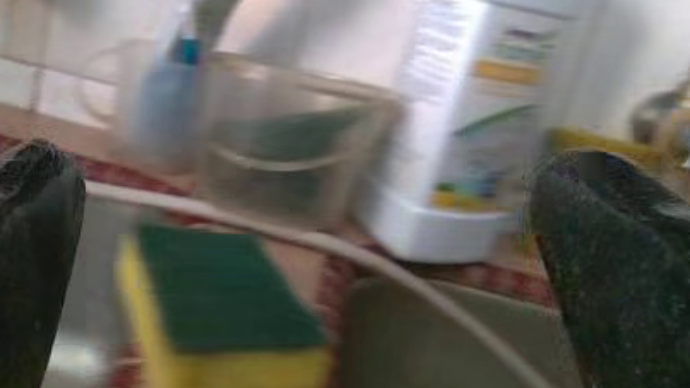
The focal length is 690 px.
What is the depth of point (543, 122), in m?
0.479
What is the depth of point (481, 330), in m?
0.408
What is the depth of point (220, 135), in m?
0.405
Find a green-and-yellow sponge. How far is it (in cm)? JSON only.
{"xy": [225, 332], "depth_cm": 27.1}
